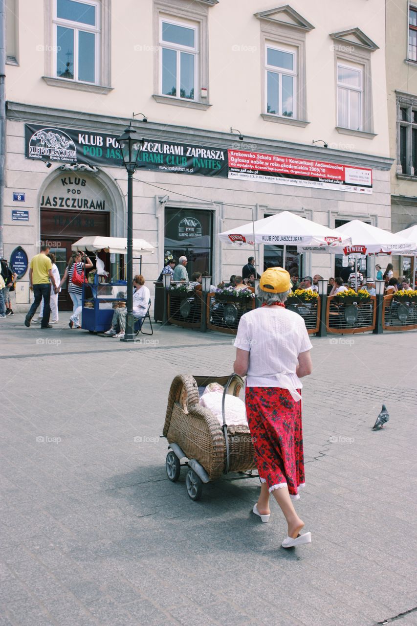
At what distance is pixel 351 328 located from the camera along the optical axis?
15.2 metres

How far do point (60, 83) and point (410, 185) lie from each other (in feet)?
51.8

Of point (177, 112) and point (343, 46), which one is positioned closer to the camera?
point (177, 112)

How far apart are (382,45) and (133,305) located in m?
17.6

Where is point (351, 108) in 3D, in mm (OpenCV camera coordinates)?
(5569, -7935, 24359)

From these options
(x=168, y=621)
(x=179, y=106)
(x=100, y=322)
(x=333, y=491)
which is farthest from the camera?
(x=179, y=106)

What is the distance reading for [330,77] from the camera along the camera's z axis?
2342 centimetres

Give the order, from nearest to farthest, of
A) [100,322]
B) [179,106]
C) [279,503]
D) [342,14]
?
[279,503] → [100,322] → [179,106] → [342,14]

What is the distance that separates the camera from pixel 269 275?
388 centimetres

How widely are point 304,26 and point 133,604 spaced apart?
904 inches

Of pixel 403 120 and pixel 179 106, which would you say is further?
pixel 403 120

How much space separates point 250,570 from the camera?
3.30 metres

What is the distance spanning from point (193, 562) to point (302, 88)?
71.8 feet

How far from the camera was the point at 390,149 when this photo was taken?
25.9m

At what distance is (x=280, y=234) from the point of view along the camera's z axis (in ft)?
50.0

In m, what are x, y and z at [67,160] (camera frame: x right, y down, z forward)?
(-3.99, -4.32, 17.70)

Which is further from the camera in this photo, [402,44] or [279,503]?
[402,44]

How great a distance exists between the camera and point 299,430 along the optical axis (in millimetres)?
3861

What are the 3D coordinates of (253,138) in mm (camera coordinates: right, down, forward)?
(1523, -5902, 21219)

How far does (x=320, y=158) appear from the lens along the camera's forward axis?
23109 millimetres

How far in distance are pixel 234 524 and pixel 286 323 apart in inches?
51.5

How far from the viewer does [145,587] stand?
310 cm

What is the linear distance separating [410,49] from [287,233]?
52.3 feet
